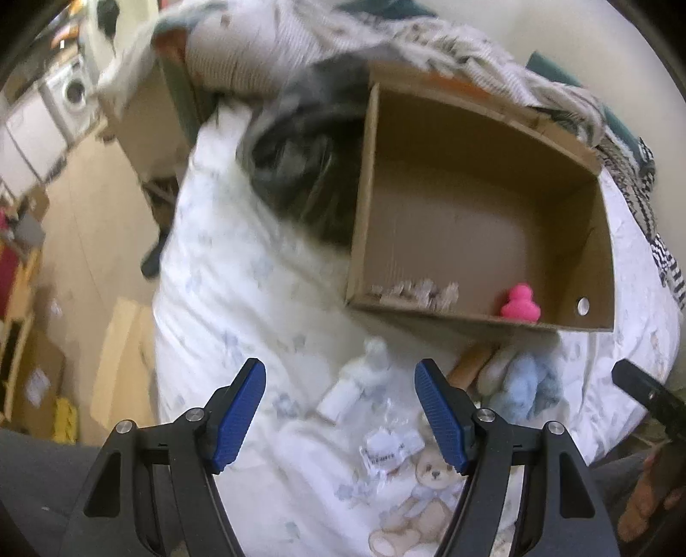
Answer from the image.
Is the spot at (289,75) nearer the camera than the spot at (136,242) is? Answer: yes
So how far away from us is the spot at (436,371) in this picture? Answer: Along the camera's viewing axis, the spot at (436,371) is 3.9 inches out.
So how far is the spot at (436,371) from the spot at (289,75)? Answer: The distance from the spot at (436,371) to the spot at (289,75) is 17.4 inches.
How far would I have to move to get from the spot at (149,297) to the spot at (473,122) in a straight line? Answer: A straight line from the spot at (149,297) to the spot at (473,122) would be 36.9 inches long.
How far is the spot at (473,122) from me, looking through this camera? Answer: The range from the camera to the spot at (473,122) is 7.4 inches.
